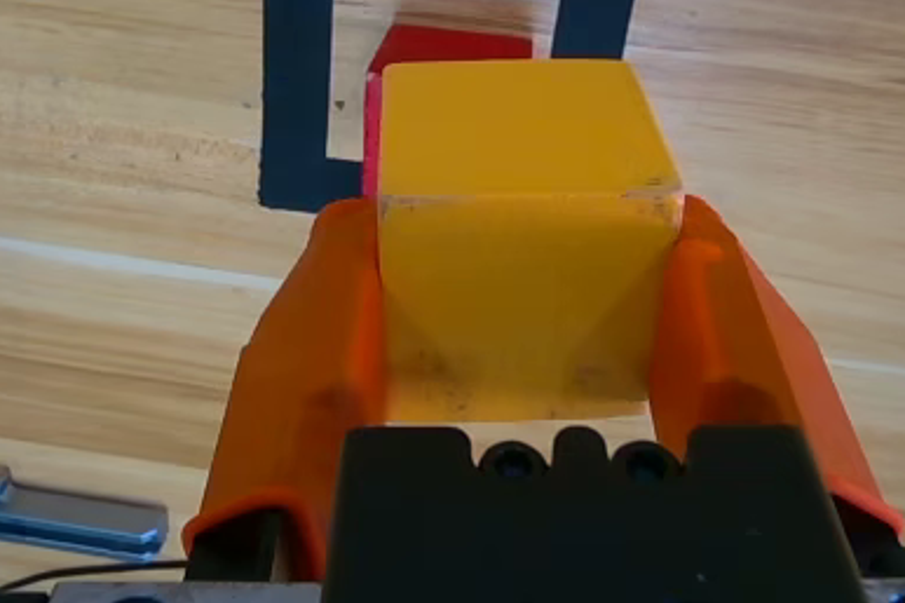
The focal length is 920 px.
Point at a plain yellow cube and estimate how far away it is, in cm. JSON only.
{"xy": [531, 198], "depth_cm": 12.2}
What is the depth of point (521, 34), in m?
0.26
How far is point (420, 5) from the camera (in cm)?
25.5
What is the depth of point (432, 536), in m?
0.07
